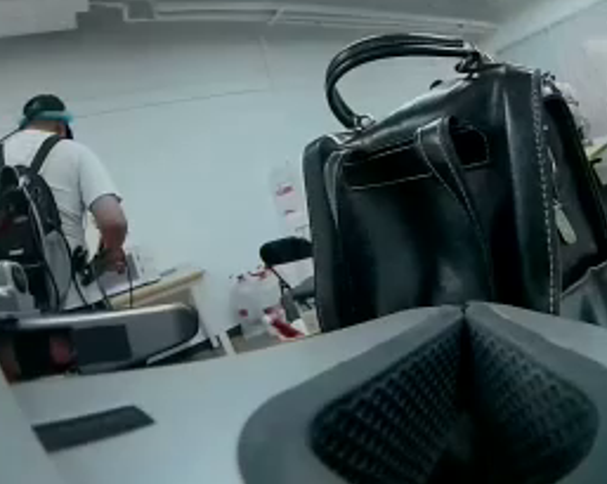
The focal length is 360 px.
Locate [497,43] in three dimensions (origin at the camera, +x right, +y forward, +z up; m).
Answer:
(3.109, 4.808, 3.345)

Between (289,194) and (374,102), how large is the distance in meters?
1.598

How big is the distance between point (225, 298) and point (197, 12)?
265.0 cm

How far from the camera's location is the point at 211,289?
12.195 feet

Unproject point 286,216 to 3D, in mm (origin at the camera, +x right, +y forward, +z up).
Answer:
(-172, 3931, 263)

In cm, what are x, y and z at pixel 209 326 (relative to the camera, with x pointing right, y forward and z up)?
(-81.8, 339.9, -72.9)

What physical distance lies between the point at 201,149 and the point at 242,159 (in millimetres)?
407

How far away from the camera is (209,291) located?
12.163ft

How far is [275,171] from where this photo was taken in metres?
3.942

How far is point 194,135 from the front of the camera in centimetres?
369.7

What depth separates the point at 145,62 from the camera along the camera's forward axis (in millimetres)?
3469

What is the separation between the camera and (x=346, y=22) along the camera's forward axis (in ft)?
12.478

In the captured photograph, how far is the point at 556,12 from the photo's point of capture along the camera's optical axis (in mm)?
3642

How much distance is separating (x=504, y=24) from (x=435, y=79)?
1.815 metres

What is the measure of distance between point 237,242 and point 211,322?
0.784 m

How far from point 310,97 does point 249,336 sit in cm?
257.2

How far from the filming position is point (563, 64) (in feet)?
12.656

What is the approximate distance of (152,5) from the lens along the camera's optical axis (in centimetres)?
287.9
